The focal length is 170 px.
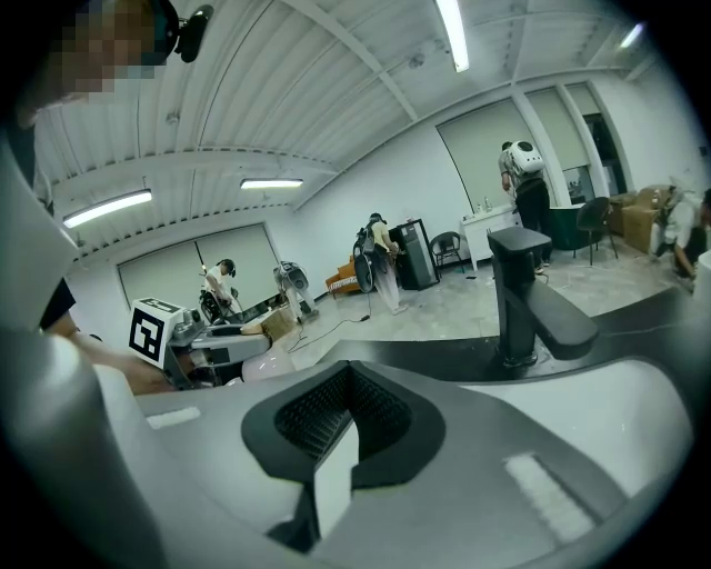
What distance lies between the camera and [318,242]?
437.7 centimetres

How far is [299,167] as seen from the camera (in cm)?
251.5

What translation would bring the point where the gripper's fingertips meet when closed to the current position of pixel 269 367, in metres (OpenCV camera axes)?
(-0.099, 0.056, 0.077)

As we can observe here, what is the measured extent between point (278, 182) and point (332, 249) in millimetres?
2084

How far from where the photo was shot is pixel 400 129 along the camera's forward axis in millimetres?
2269

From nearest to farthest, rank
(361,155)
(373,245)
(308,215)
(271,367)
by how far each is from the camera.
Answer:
(271,367)
(373,245)
(361,155)
(308,215)

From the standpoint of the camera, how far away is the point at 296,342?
2397mm

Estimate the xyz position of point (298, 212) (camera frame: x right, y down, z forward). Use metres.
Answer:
(-1.572, -1.890, 4.410)

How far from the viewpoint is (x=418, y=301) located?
2.135 metres

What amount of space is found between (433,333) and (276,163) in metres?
3.089

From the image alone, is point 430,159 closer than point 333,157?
Yes

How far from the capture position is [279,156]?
218.7 centimetres

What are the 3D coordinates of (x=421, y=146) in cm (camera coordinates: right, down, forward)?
(117.4, -233.8, 235.9)

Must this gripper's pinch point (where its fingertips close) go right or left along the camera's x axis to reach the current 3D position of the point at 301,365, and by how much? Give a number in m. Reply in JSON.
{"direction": "left", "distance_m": 0.592}

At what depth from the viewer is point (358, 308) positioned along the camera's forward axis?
2.827 metres

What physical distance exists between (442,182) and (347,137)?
5.970 ft

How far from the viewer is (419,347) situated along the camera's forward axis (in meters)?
0.309

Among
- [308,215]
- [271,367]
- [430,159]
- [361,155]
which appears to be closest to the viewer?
[271,367]

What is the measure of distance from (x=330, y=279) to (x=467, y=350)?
3963 mm

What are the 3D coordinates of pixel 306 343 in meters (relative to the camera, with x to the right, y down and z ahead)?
(-0.684, 0.908, 2.252)

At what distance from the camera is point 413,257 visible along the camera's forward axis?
2365 millimetres

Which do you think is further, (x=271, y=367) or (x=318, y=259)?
(x=318, y=259)

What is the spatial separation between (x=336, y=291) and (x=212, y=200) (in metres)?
3.232

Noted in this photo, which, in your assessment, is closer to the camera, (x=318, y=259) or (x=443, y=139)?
(x=443, y=139)

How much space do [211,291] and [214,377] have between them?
190.3cm

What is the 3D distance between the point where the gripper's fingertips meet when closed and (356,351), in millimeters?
296

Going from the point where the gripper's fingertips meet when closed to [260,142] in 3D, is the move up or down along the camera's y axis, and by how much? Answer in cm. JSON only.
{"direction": "up", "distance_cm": 192.3}
